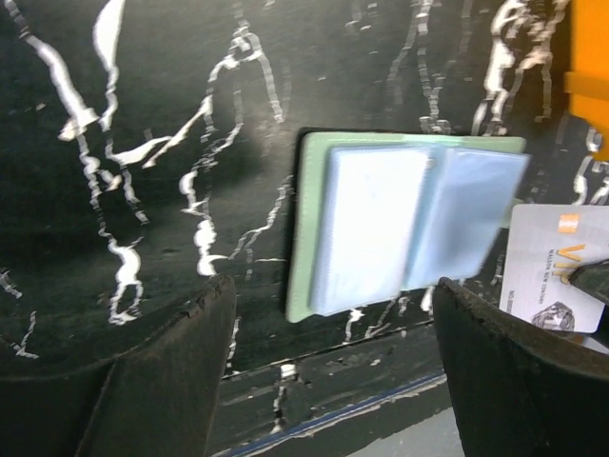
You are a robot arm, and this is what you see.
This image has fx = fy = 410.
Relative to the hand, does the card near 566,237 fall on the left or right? Right
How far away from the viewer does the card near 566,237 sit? 8.2 inches
